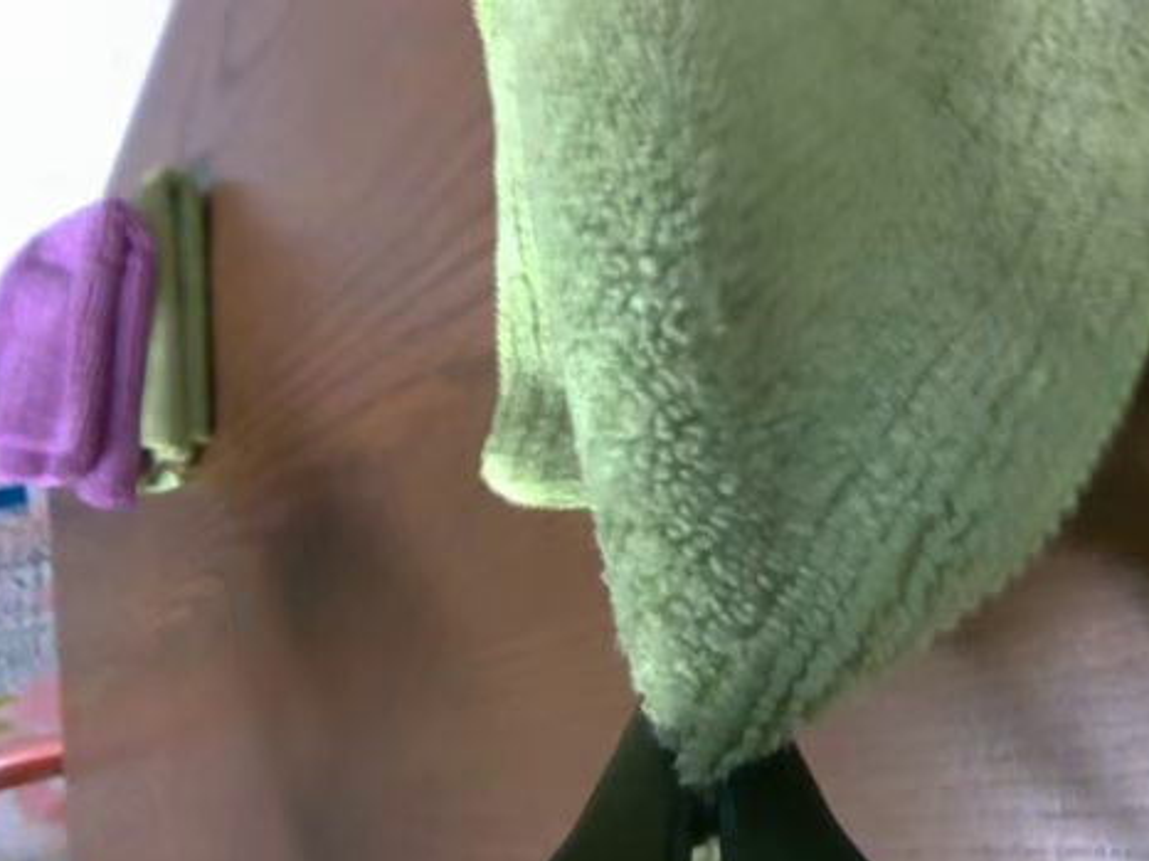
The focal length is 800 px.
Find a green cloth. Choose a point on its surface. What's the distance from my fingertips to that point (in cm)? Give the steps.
Where the fingertips would meet: at (688, 734), depth ~ 9.5 cm
Green cloth: at (173, 420), depth ~ 40.1 cm
Forward = object depth - fingertip depth = 40.1 - 9.5 = 30.6 cm
Right of the fingertips ~ -26.1 cm
Down from the fingertips ~ -4.5 cm
Straight-line distance = sqrt(forward**2 + right**2 + down**2) = sqrt(30.6**2 + (-26.1)**2 + (-4.5)**2) = 40.5 cm
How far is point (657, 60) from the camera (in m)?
0.099
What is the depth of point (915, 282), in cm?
10.6
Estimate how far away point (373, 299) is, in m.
0.284
